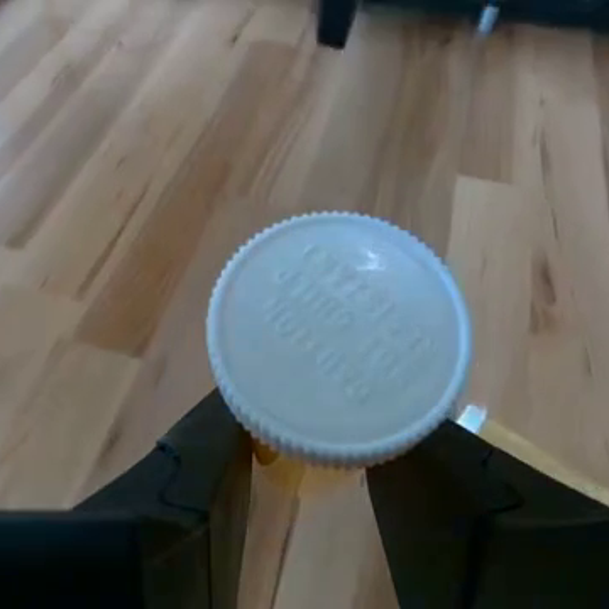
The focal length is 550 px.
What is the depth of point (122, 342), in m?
0.264
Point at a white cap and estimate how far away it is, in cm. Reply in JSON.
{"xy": [339, 339], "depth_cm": 6.6}
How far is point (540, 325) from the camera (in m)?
0.270
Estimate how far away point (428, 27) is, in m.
0.437
